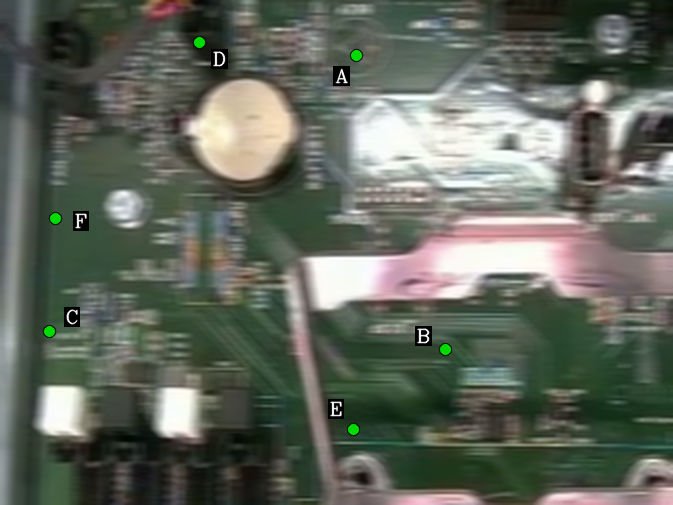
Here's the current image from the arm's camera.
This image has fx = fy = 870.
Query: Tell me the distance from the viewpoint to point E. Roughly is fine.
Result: approx. 163 mm
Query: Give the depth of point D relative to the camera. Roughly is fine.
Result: approx. 173 mm
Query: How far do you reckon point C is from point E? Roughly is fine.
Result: approx. 63 mm
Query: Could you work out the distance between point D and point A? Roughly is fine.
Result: approx. 30 mm
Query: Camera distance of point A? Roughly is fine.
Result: approx. 178 mm
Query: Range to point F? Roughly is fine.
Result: approx. 181 mm
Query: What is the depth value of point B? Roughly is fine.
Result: approx. 164 mm
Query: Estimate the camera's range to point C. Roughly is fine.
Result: approx. 176 mm
